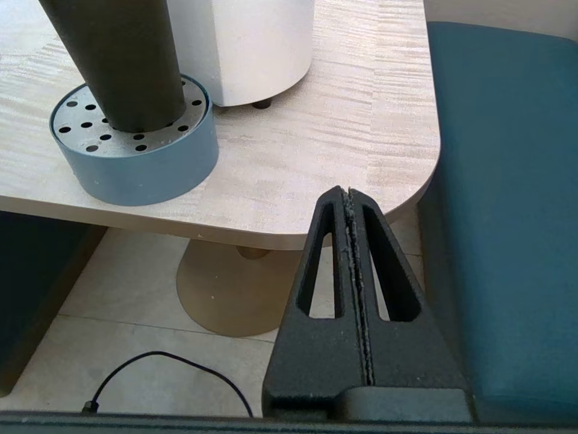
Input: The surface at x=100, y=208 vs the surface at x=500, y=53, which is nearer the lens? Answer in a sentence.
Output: Of the surface at x=500, y=53 and the surface at x=100, y=208, the one nearer the lens is the surface at x=100, y=208.
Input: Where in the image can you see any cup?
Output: x=121, y=59
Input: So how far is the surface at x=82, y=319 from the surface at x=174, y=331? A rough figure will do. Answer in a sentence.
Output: A string stretched from the surface at x=82, y=319 to the surface at x=174, y=331 would measure 26 centimetres.
